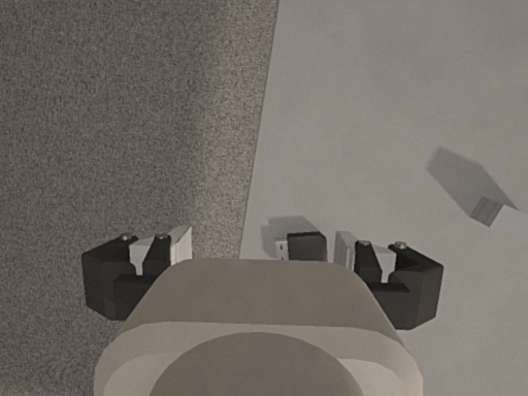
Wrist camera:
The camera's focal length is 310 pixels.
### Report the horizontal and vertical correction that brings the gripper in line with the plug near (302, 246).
right 37 millimetres, then down 52 millimetres

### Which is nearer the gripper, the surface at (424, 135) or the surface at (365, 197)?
the surface at (365, 197)

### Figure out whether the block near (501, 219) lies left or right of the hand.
right

